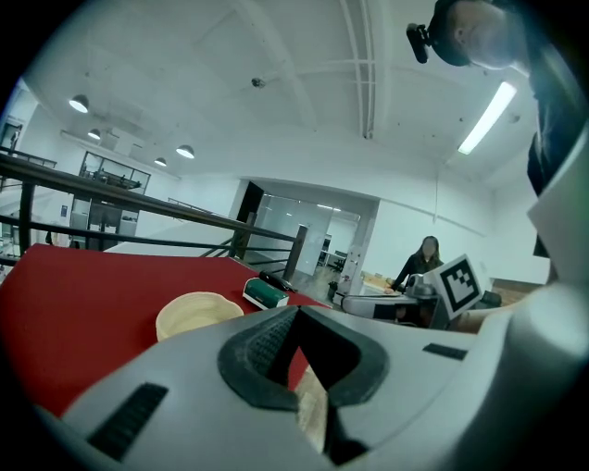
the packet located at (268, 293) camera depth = 19.4 in
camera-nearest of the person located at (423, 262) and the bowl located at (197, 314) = The bowl
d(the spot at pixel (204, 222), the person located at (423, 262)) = 90.0 in
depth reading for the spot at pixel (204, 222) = 35.2 in
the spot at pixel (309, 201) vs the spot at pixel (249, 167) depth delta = 46.8 in
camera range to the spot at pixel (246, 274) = 32.0 in
